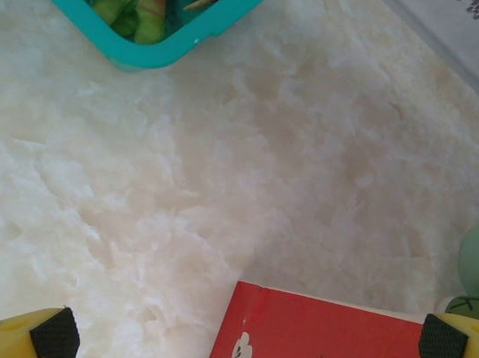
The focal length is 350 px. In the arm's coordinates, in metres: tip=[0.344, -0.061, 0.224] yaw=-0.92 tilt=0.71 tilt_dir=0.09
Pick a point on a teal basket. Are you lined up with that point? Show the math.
Teal basket: pixel (190, 28)
Spot straight below the gripper: (138, 273)
Offset right in the image ≈ 0.008 m
Offset up in the image ≈ 0.155 m
Image right, in the arm's axes = (cos(yaw), sin(yaw)) = (cos(-0.92), sin(-0.92)) = (0.606, -0.796)
Image up, in the arm's axes = (-sin(yaw), cos(yaw)) = (0.796, 0.606)
Move = offset right × image right + offset up × image up = 0.008 × (0.606, -0.796) + 0.155 × (0.796, 0.606) = (0.128, 0.088) m
Target = tip + move = (0.344, -0.061) + (0.128, 0.088) = (0.472, 0.027) m
Distance to move = √(0.128² + 0.088²) = 0.155 m
Lined up (within 0.02 m)? 0.155 ≥ 0.02, so no
